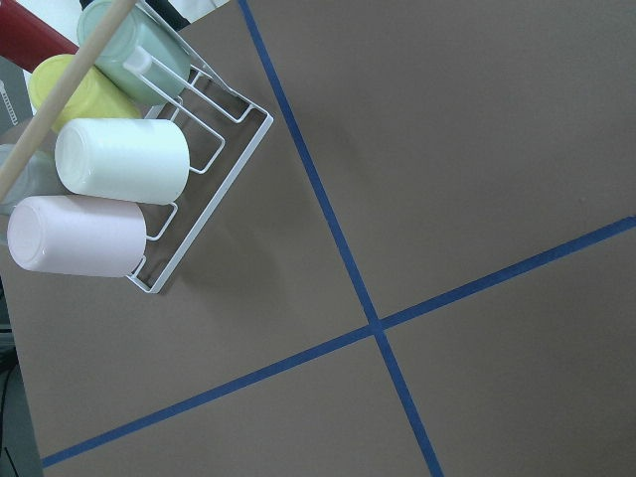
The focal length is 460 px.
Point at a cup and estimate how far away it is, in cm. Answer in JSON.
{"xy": [61, 234], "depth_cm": 35.3}
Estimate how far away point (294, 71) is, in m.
0.49
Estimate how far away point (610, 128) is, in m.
0.40
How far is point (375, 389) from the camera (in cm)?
41.6
